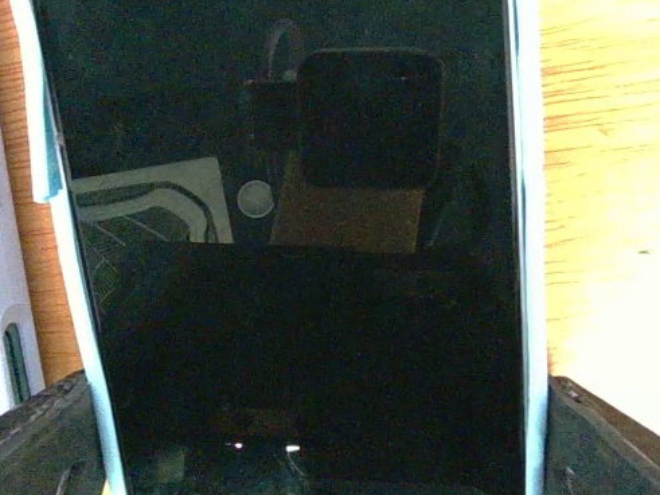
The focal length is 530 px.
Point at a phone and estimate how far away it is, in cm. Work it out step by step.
Pixel: (284, 81)
Edges: (56, 225), (525, 214)
Size in pixels = √((525 - 56)² + (225 - 214)²) = 469 px
Real size ≈ 7.4 cm
Depth = focal length · real size / size in pixels = 530 · 7.4 / 469 = 8.4 cm
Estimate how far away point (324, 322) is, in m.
0.08
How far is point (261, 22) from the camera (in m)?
0.08
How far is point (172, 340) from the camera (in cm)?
8.6
